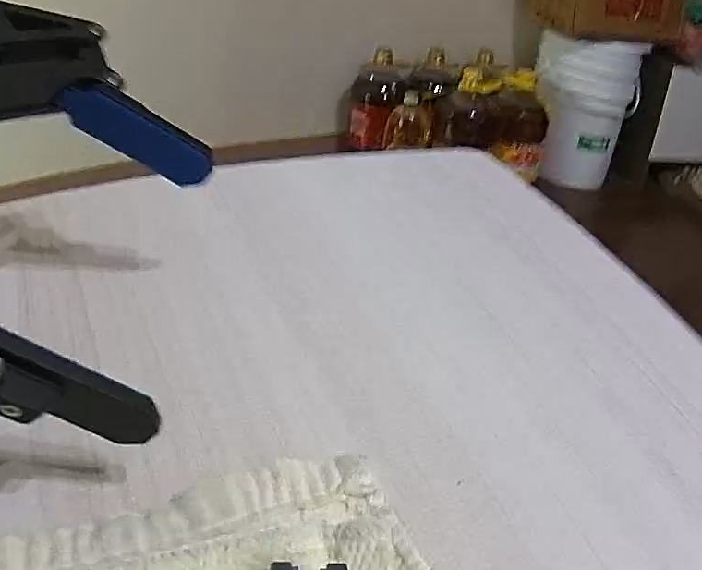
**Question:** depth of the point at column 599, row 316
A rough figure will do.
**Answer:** Roughly 28 cm

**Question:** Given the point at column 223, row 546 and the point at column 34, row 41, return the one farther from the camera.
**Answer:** The point at column 34, row 41

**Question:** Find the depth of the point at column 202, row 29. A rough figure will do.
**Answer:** Roughly 153 cm

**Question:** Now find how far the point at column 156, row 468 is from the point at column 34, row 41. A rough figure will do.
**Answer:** Roughly 14 cm

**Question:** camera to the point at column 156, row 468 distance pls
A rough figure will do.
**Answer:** Roughly 18 cm

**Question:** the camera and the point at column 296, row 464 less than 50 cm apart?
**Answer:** Yes

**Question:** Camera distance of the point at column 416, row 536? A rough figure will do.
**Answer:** Roughly 18 cm

